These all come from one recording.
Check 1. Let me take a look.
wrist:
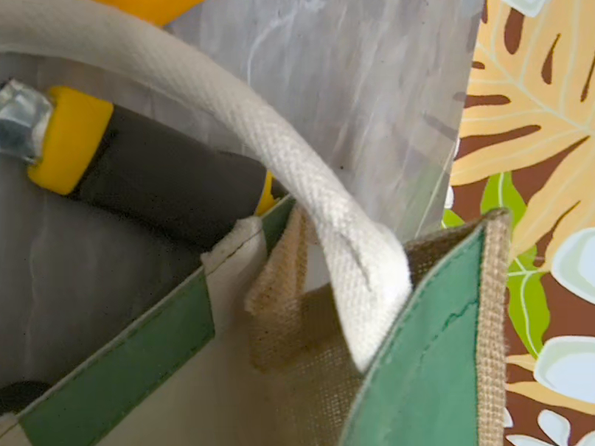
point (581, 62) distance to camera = 0.488 m
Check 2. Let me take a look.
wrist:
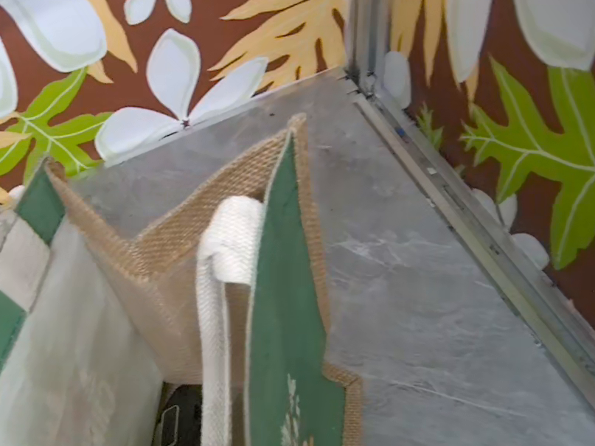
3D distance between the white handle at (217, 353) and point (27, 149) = 0.523 m
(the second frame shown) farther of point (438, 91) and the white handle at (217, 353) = point (438, 91)
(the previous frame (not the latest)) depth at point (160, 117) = 0.187 m
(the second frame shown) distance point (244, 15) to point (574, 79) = 0.323 m
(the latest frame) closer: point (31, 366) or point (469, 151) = point (31, 366)
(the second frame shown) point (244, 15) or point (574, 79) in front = point (574, 79)
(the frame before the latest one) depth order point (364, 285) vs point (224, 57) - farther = point (224, 57)
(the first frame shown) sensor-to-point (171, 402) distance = 0.180 m
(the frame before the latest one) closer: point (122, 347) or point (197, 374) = point (122, 347)
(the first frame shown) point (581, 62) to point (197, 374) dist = 0.416 m
